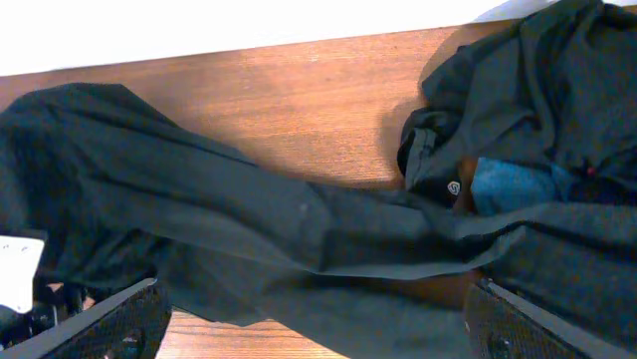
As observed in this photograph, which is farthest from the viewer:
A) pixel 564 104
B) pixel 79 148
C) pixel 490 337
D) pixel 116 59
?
pixel 116 59

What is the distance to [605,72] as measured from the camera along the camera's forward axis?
0.322 m

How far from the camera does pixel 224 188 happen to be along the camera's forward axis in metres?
0.414

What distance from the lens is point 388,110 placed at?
459 millimetres

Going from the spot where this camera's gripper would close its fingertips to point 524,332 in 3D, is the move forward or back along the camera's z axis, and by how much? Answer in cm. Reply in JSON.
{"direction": "back", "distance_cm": 2.4}

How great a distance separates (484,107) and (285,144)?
262 millimetres

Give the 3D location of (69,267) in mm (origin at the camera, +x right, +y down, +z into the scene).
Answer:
(-303, 110, 394)

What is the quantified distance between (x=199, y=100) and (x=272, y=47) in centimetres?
13.9

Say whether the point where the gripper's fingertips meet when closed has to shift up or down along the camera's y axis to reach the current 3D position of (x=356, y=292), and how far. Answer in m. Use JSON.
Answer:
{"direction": "down", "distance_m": 0.102}

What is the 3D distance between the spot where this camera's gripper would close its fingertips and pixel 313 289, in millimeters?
316

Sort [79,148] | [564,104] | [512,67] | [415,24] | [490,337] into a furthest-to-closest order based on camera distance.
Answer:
[415,24] → [79,148] → [512,67] → [564,104] → [490,337]

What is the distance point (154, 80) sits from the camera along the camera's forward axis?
510mm

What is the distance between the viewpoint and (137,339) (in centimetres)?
8.3

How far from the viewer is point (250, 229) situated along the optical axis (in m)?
0.395

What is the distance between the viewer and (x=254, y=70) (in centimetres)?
49.5

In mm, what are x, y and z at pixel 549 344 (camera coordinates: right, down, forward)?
(47, 33, 64)

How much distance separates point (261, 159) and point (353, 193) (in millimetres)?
145

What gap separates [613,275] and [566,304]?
5.0cm

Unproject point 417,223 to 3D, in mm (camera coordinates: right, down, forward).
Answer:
(126, 56, 398)

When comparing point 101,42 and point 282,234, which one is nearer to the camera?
point 282,234

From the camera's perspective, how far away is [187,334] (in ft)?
1.399

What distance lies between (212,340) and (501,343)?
42.2 cm

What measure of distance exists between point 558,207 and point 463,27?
0.291m

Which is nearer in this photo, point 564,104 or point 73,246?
point 564,104

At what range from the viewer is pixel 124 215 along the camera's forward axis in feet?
1.348

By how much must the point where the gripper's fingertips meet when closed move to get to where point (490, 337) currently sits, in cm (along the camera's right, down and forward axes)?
(4.6, 0.7, -1.0)

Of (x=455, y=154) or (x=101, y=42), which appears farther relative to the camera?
(x=101, y=42)
